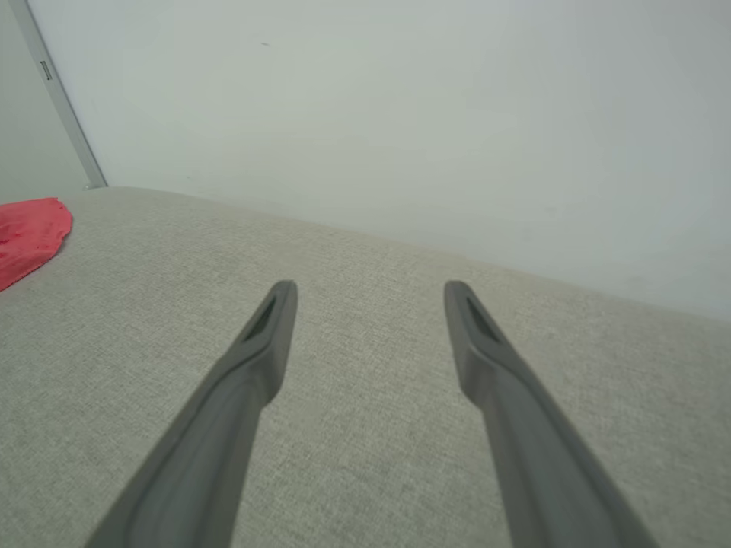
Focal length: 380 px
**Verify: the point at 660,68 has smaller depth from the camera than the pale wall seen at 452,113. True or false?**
True.

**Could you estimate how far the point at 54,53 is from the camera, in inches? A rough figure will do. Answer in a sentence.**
Relative to the camera, the point at 54,53 sits at a depth of 29 inches.

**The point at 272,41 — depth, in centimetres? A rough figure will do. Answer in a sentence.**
The point at 272,41 appears at a camera distance of 49 centimetres.

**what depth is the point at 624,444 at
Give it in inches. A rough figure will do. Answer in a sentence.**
The camera sees the point at 624,444 at a depth of 7 inches.

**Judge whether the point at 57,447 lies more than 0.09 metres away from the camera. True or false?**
True.

